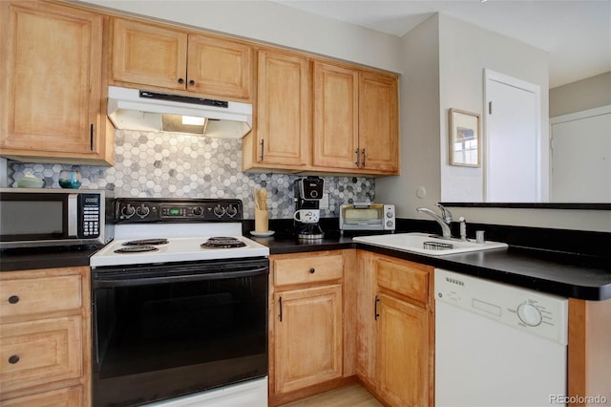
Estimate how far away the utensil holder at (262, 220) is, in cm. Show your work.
Endpoints: (261, 209), (262, 233)
Physical span ≈ 16.8 cm
Apparent span = √((262 − 261)² + (233 − 209)²) = 24 px
Focal length ≈ 290 px
Distance = focal length × physical span ÷ apparent span = 290 × 16.8 ÷ 24 = 203.0 cm
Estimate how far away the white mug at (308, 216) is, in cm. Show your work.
Endpoints: (293, 216), (320, 216)
Physical span ≈ 17.9 cm
Apparent span = 320 − 293 = 27 px
Distance = focal length × physical span ÷ apparent span = 290 × 17.9 ÷ 27 = 192.3 cm
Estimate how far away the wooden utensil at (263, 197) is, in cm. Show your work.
Endpoints: (262, 188), (263, 210)
Physical span ≈ 15.8 cm
Apparent span = √((263 − 262)² + (210 − 188)²) = 22 px
Distance = focal length × physical span ÷ apparent span = 290 × 15.8 ÷ 22 = 208.3 cm
